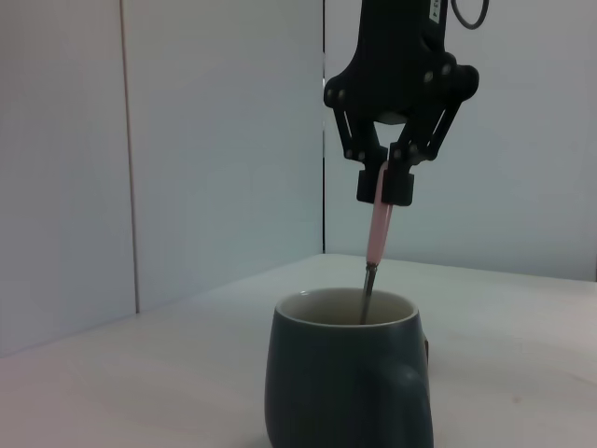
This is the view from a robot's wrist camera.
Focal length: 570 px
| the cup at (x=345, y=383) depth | 26.7 cm |
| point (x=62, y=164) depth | 52.9 cm |
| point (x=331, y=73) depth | 92.6 cm |
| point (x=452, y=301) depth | 66.3 cm |
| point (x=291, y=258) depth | 88.5 cm |
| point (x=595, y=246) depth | 78.4 cm |
